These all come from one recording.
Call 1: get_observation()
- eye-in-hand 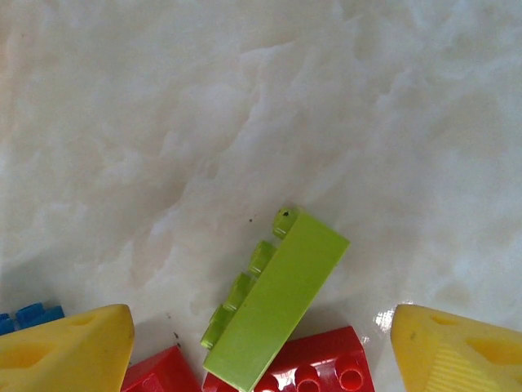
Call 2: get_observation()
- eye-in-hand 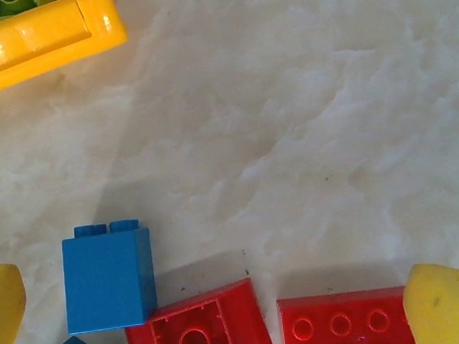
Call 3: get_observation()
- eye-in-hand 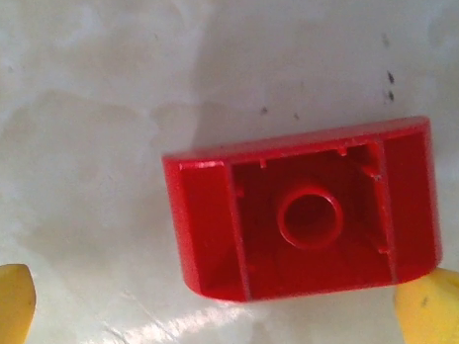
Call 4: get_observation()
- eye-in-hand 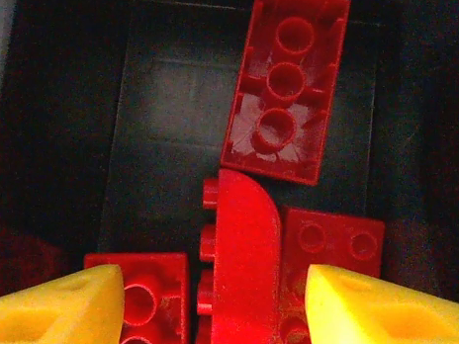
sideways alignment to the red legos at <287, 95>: right 1.0 in
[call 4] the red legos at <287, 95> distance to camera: 5.2 in
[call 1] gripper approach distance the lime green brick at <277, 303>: 0.5 in
